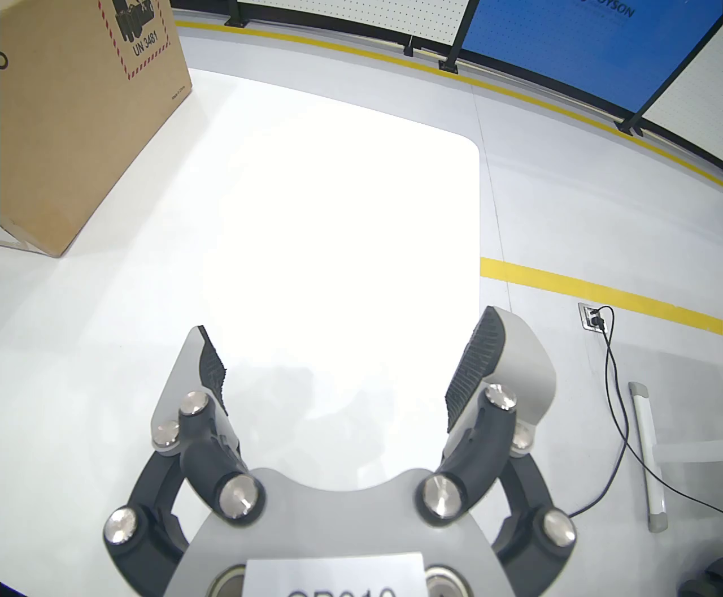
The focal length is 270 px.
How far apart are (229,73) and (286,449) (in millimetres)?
1908

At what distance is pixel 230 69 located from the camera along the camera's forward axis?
142.0cm

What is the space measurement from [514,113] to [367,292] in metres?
2.091

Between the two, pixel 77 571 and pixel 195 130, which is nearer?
pixel 77 571

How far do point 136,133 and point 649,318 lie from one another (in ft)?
5.756

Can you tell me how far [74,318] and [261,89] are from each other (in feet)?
1.251

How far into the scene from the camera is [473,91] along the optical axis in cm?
168.3

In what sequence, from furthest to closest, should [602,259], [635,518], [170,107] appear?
1. [602,259]
2. [635,518]
3. [170,107]

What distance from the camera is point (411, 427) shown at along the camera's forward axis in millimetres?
226

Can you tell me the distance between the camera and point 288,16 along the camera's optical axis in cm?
167.0

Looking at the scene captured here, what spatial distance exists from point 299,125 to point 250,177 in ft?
0.385

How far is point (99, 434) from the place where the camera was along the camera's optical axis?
197 millimetres

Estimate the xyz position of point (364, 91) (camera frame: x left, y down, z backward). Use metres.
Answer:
(-0.068, -1.194, -1.497)

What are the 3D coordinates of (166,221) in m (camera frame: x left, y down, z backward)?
(0.192, -0.082, -0.277)

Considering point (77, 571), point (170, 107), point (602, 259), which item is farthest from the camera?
point (602, 259)

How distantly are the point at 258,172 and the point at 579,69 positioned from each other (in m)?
2.557

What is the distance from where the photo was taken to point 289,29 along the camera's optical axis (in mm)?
1689

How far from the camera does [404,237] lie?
309mm

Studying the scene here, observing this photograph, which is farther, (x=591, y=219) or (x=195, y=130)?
(x=591, y=219)

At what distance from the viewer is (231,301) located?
0.252m

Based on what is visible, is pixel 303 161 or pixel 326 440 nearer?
pixel 326 440

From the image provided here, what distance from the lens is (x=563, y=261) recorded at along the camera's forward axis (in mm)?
1160

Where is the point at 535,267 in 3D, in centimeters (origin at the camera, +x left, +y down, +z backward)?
(-76.3, -13.7, -111.0)
